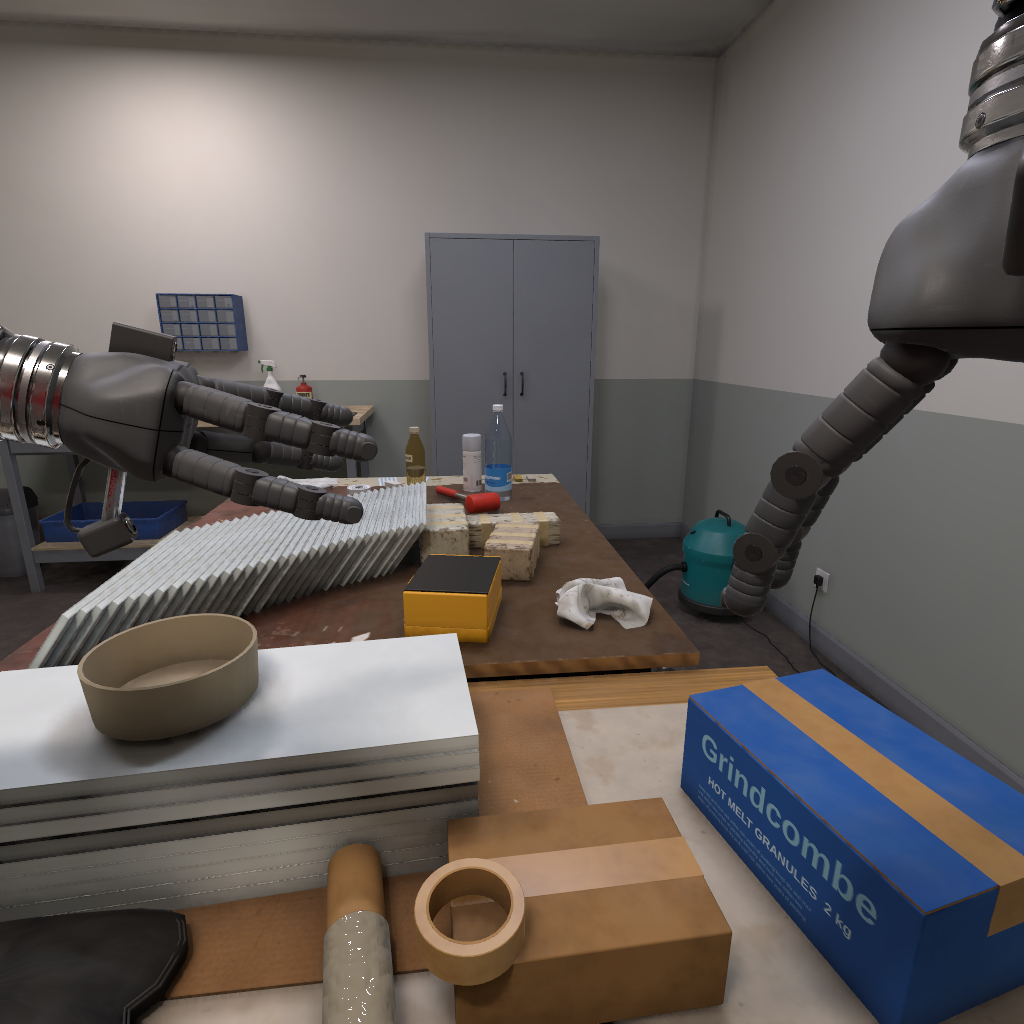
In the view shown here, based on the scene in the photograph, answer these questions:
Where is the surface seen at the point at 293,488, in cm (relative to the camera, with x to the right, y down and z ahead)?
(-11.9, -1.3, 33.0)

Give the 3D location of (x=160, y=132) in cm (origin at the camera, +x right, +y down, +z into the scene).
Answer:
(-185.2, -200.0, 318.2)

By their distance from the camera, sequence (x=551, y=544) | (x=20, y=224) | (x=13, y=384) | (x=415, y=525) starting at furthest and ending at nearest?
(x=20, y=224)
(x=551, y=544)
(x=415, y=525)
(x=13, y=384)

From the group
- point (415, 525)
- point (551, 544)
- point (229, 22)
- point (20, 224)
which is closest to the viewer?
point (415, 525)

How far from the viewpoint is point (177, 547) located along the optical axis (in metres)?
1.17

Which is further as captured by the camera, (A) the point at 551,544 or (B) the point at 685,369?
(B) the point at 685,369

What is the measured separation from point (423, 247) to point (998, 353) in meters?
3.66

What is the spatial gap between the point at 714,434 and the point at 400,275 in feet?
6.73

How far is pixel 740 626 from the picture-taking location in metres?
2.80

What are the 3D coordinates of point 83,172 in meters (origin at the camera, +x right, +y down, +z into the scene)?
(-2.266, -1.795, 3.193)

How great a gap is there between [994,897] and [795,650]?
7.535ft

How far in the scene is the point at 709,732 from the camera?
0.68m

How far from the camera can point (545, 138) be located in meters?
3.38

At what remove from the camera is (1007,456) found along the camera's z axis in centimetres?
169.7

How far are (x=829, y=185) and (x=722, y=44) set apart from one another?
141.5 cm

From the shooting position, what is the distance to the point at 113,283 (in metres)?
3.35

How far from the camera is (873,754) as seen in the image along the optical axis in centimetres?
61.0

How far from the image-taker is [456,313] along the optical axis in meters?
3.15

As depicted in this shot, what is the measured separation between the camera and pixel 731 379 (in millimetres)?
3324

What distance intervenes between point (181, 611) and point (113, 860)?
0.53 metres

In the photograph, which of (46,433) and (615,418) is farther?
(615,418)

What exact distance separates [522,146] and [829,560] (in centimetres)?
272.1

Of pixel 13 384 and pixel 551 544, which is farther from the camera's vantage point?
pixel 551 544
